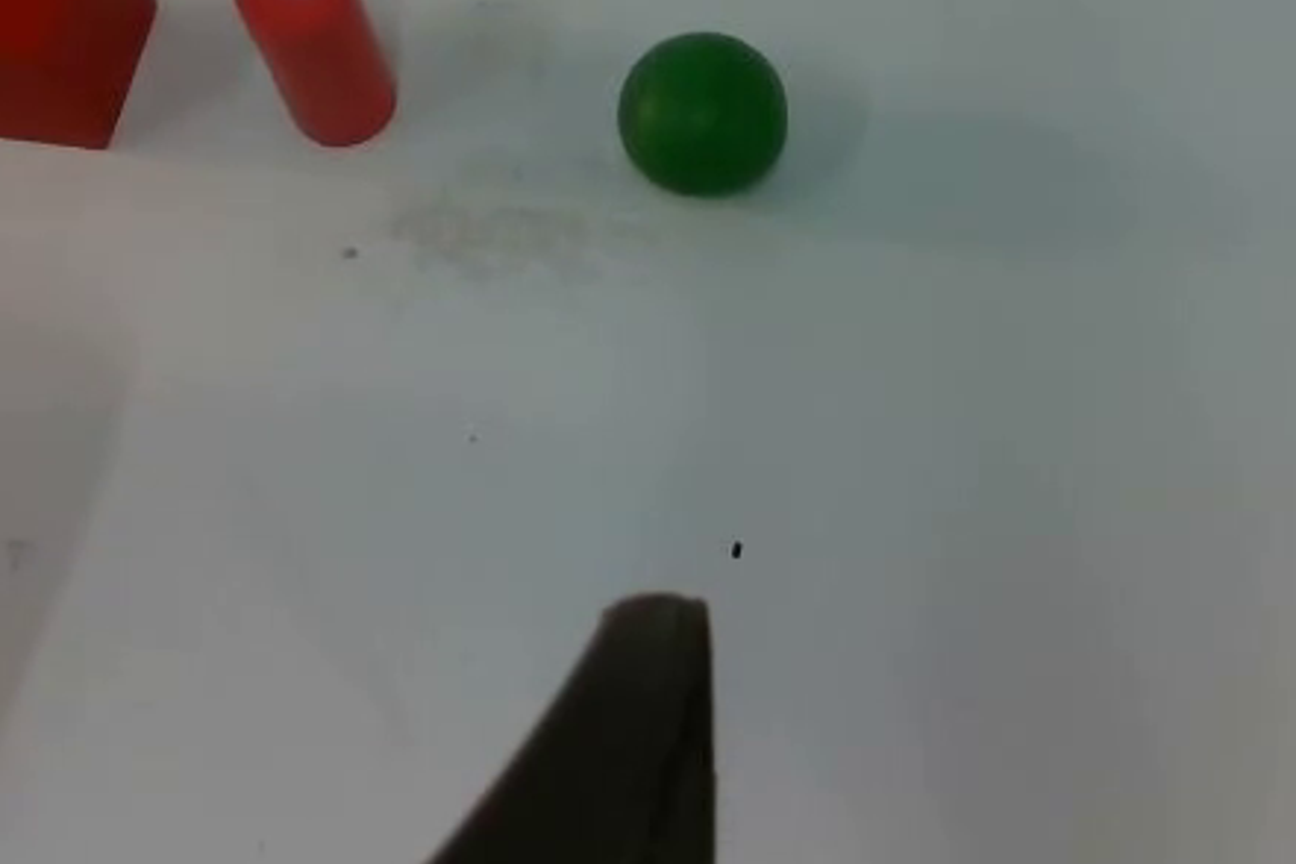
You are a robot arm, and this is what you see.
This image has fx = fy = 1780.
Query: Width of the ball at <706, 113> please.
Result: 4.4 centimeters
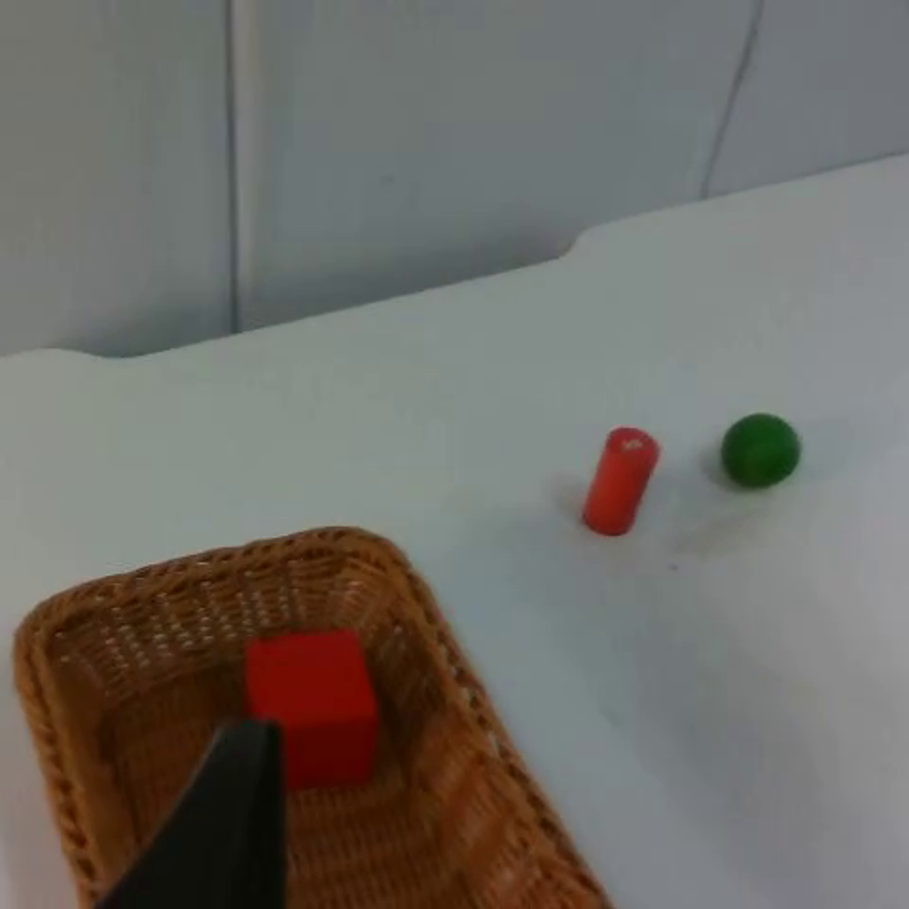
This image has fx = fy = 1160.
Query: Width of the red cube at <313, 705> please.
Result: 5.1 centimeters
